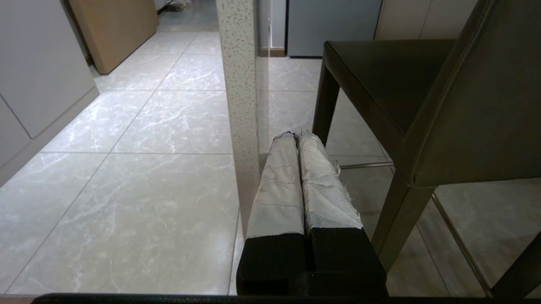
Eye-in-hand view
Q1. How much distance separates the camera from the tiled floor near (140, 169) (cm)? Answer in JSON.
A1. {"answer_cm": 115.3}

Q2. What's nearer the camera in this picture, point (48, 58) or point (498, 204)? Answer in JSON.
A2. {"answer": "point (498, 204)"}

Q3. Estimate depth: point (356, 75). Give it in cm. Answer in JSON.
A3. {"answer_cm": 49.0}

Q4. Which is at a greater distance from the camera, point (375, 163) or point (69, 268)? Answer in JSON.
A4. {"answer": "point (375, 163)"}

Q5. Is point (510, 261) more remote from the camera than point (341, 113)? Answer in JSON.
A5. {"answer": false}

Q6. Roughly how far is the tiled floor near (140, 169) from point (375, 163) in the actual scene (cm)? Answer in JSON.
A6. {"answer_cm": 99.0}

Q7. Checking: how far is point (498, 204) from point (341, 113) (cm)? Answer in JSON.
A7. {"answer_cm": 79.7}

